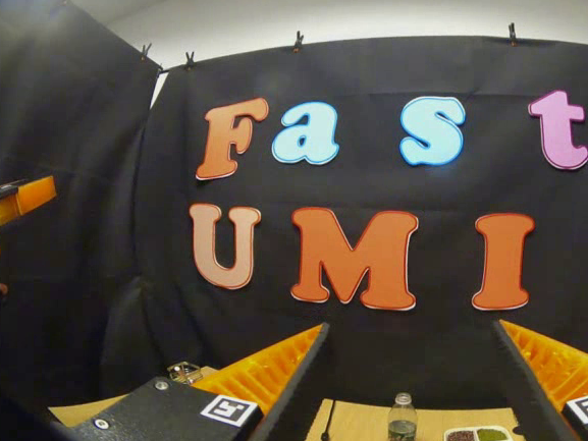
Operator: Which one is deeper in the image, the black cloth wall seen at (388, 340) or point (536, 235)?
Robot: The black cloth wall seen at (388, 340), it's more distant.
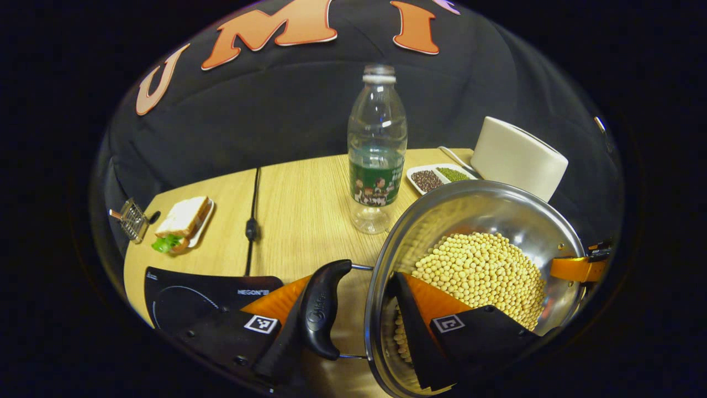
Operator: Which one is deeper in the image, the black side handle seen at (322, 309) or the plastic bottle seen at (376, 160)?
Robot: The plastic bottle, it's more distant.
